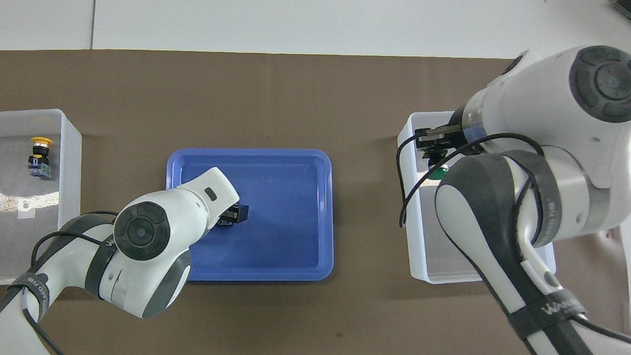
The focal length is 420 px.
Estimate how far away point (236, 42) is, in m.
0.936
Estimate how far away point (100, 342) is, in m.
0.842
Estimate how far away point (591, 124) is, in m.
0.361
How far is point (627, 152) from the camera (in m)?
0.371
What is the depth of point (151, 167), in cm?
89.2
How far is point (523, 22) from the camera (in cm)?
94.9
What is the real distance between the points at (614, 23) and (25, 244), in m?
1.375
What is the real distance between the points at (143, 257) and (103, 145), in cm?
47.3
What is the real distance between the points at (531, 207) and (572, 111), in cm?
8.8
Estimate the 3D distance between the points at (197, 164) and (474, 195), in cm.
61.0
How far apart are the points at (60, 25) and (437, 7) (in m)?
0.852
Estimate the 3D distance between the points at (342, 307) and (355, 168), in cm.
29.1
